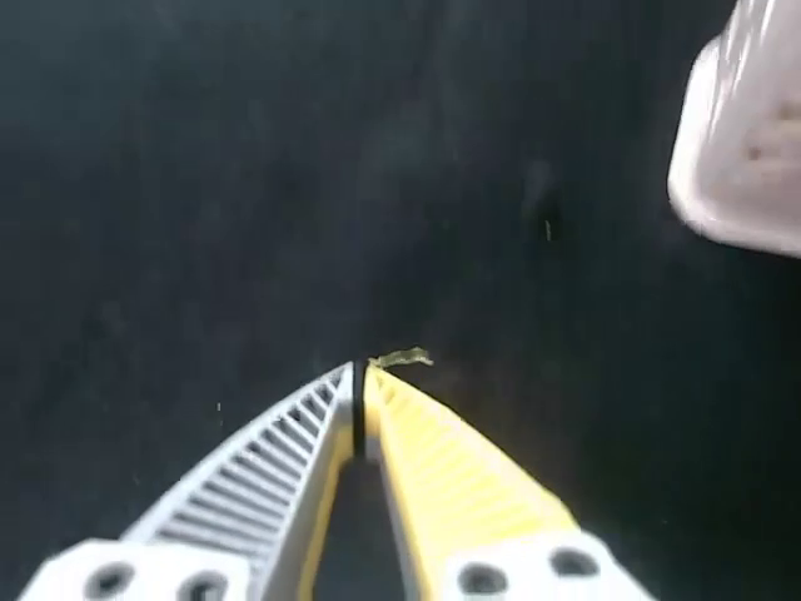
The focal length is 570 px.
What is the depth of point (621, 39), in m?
0.20
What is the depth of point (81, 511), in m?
0.17
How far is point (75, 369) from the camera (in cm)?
19.1
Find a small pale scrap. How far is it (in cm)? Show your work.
Position in the image: (402, 359)
Opposite edges: (369, 359), (429, 356)
Span in the image = sqrt((429 - 369)^2 + (359 - 356)^2) = 60 px
Actual span: about 1.8 cm
Depth = focal length * actual span / span in the image = 570 * 1.8 / 60 = 17.1 cm
